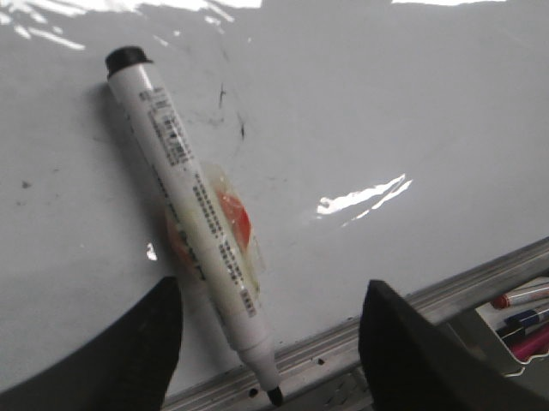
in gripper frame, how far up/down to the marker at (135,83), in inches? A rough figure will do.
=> up by 2 in
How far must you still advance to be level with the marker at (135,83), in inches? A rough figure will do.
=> 2 in
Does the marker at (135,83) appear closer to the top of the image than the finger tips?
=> yes
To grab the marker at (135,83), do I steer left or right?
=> left
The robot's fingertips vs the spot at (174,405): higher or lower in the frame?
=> higher
